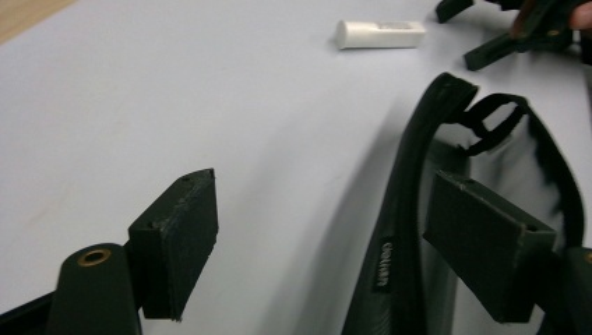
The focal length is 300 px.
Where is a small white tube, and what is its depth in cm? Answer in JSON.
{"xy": [358, 34], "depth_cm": 29.4}
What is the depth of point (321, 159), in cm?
23.5
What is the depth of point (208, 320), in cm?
16.9
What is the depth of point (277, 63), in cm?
29.2
